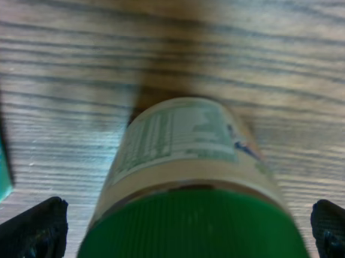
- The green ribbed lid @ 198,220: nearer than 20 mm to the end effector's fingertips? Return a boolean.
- false
